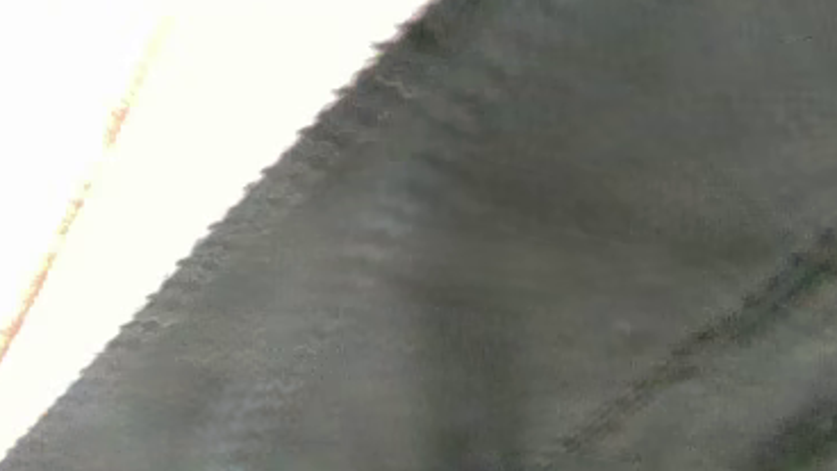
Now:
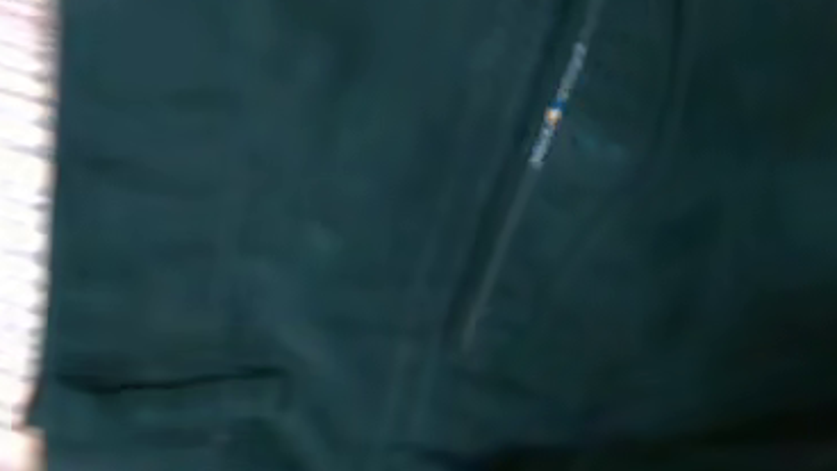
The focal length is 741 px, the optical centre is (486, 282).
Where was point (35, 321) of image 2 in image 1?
out of view
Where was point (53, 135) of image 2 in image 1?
out of view
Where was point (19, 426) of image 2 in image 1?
out of view
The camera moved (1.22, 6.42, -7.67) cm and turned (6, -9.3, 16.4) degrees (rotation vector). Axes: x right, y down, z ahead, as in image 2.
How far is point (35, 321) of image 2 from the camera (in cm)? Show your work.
In image 1: out of view, so can't triangulate
Depth ≈ 18.5 cm
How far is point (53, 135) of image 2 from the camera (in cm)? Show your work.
In image 1: out of view, so can't triangulate
Depth ≈ 16.2 cm
